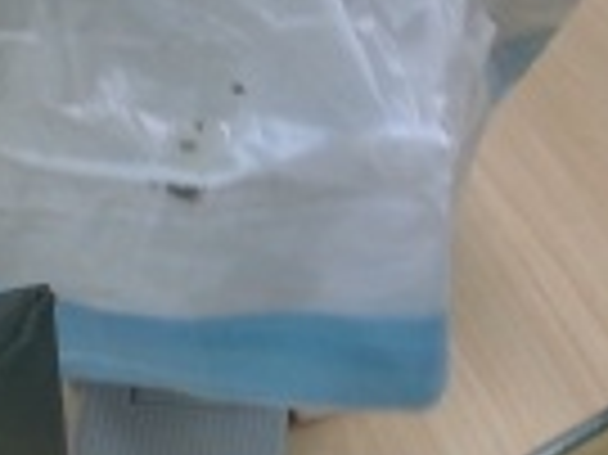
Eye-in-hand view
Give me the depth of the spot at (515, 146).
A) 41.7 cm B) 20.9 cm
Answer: A
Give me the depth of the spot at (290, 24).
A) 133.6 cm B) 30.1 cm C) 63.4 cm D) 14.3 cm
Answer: D
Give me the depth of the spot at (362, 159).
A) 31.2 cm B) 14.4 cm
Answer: B
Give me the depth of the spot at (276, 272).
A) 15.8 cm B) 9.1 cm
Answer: A
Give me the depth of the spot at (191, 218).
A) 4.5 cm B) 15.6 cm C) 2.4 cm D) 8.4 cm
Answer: B
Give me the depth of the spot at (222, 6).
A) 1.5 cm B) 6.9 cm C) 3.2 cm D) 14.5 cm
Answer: D
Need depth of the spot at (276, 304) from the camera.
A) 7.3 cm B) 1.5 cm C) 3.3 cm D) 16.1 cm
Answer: D
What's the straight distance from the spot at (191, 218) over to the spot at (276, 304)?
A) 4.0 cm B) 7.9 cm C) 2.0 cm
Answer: C
